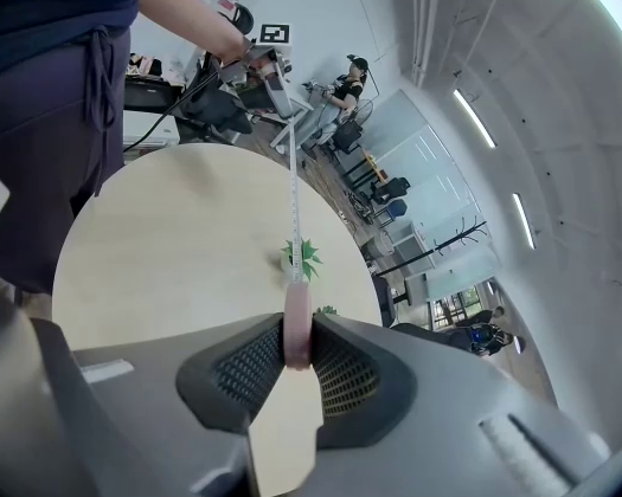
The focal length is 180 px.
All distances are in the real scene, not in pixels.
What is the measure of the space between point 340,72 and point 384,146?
213.8cm

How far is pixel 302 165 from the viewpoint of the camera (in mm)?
2678

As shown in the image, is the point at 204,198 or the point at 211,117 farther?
the point at 211,117

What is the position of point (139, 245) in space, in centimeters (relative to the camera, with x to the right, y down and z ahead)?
(-29.8, 0.4, 23.9)

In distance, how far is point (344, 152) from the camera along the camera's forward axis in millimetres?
3743

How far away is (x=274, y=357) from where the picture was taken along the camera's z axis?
9.2 cm

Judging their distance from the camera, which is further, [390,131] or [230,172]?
[390,131]

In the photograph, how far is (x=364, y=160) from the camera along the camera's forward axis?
373.7 cm

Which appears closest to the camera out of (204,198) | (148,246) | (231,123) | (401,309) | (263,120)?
(148,246)

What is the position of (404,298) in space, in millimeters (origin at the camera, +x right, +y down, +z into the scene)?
(917, 510, 1658)

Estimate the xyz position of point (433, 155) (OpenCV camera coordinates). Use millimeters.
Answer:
(2906, -2099, 3416)

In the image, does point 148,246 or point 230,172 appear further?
point 230,172

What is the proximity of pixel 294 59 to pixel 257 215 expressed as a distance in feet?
7.934

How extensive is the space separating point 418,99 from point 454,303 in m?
5.354

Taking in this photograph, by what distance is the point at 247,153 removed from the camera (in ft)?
1.832

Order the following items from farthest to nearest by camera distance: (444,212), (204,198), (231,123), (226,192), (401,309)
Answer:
(444,212)
(401,309)
(231,123)
(226,192)
(204,198)

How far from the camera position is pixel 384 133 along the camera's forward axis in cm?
361.4

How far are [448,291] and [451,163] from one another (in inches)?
132.52

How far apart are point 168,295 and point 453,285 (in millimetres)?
5910

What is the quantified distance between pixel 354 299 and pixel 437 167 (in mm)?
4496

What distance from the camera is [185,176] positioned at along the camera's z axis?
0.351 meters

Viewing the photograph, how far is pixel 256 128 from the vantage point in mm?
2171

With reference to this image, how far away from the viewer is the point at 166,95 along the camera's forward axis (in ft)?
2.344
